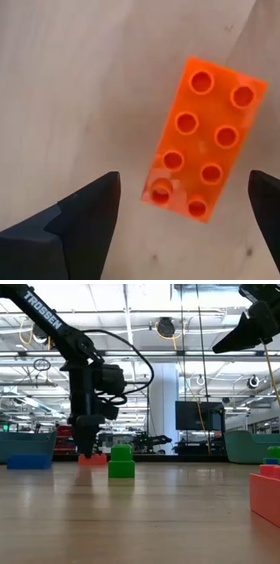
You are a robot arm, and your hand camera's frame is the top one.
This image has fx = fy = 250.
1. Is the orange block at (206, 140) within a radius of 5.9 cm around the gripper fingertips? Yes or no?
yes
